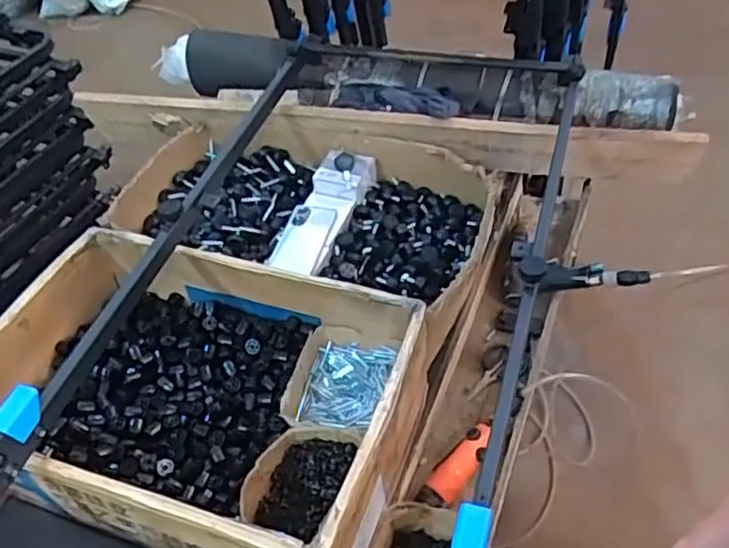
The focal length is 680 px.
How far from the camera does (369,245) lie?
3.568 ft

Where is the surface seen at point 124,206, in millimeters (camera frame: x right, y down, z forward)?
(-408, -114, 1148)

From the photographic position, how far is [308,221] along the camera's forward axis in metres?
1.118

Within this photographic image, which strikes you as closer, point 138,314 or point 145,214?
point 138,314

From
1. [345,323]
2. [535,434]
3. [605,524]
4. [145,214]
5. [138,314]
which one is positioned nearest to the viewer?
[345,323]

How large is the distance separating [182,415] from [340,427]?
216 millimetres

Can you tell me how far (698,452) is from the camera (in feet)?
5.110

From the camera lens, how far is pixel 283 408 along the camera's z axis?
86.4 centimetres

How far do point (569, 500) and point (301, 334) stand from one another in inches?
33.02

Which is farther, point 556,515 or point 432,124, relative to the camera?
point 556,515

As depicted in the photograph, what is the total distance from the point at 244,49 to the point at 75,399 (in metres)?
0.744

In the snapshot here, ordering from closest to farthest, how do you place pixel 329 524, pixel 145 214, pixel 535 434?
pixel 329 524 < pixel 145 214 < pixel 535 434

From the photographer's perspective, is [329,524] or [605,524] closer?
[329,524]

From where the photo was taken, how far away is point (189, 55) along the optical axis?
136.1 cm

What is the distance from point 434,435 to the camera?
97.1 cm

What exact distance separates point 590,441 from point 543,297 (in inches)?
27.18

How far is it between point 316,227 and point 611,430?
3.085ft

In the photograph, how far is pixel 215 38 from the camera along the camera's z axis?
1306mm

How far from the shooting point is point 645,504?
1.453m

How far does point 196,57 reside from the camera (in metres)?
1.348

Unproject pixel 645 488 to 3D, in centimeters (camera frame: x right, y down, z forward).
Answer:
(60.7, 46.3, 146.3)

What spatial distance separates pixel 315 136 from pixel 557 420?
2.946 feet

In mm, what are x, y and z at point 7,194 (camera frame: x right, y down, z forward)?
(-1159, -258, 2200)
